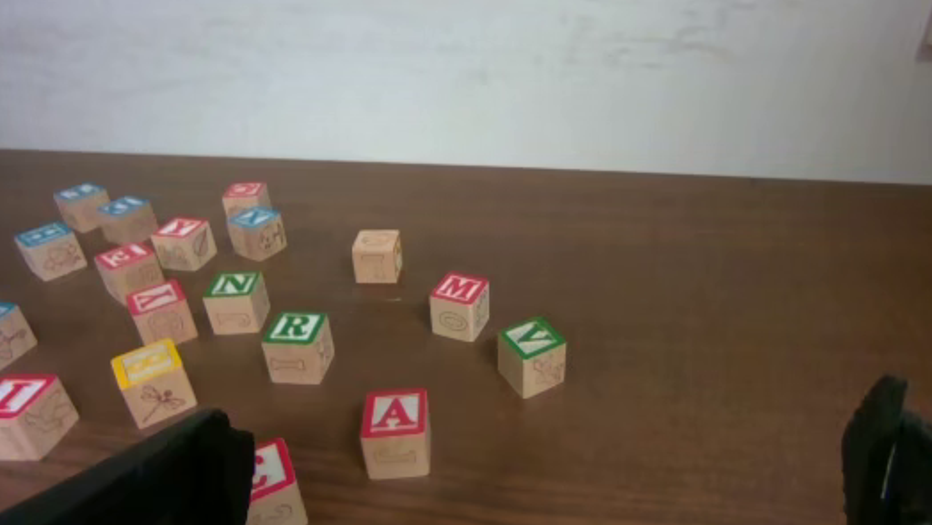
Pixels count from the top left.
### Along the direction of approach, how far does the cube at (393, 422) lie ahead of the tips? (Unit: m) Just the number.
0.143

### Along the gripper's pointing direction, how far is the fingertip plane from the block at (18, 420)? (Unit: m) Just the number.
0.143

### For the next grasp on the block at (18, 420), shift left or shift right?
left

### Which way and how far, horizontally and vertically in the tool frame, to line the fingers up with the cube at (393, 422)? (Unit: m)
left 0.061; down 0.128

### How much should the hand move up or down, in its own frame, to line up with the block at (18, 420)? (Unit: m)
down 0.128

